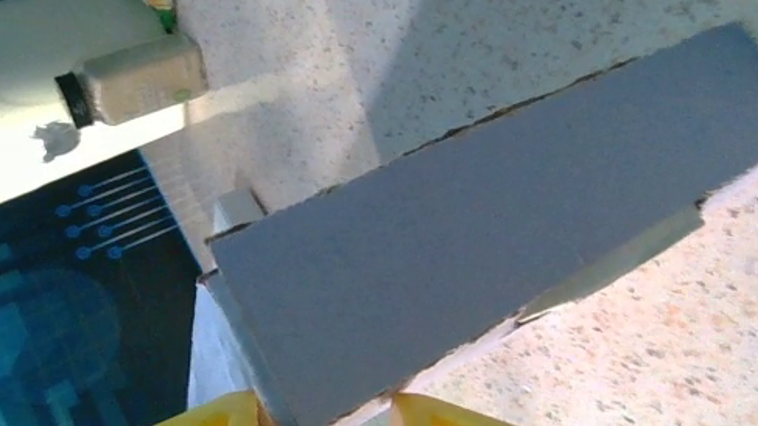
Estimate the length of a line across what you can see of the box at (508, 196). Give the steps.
Physical span: about 3.2 cm
Opposite edges: (471, 127), (564, 300)
Apparent span = sqrt((564 - 471)^2 + (300 - 127)^2) = 196 px
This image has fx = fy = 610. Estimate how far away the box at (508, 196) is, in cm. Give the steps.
Distance from the camera = focal length * physical span / apparent span = 610 * 3.2 / 196 = 10.0 cm
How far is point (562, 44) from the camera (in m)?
0.179
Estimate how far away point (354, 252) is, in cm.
9.1
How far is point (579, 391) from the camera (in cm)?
23.5
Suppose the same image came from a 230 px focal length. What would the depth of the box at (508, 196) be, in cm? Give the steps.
Distance from the camera = focal length * physical span / apparent span = 230 * 3.2 / 196 = 3.8 cm
